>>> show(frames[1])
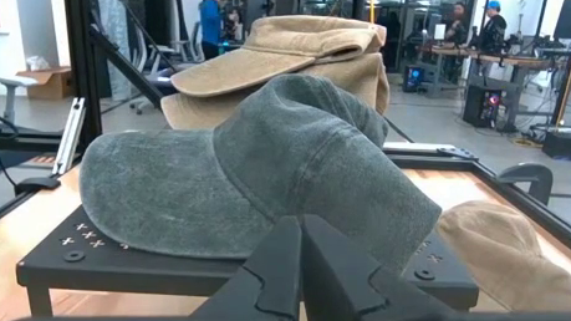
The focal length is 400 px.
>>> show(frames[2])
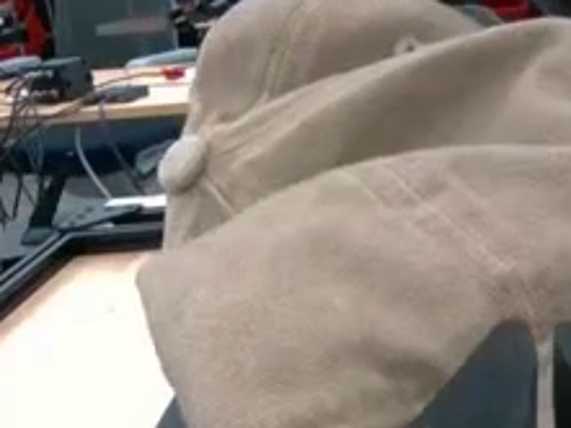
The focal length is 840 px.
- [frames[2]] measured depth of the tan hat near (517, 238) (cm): 14.5
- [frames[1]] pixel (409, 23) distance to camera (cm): 562.7
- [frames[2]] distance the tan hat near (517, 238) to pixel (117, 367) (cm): 48.1
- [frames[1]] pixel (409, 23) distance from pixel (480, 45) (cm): 102.8
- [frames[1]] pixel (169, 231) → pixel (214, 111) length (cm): 17.4
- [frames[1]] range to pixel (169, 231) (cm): 20.0
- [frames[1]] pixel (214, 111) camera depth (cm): 35.5
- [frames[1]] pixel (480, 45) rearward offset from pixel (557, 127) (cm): 103.2
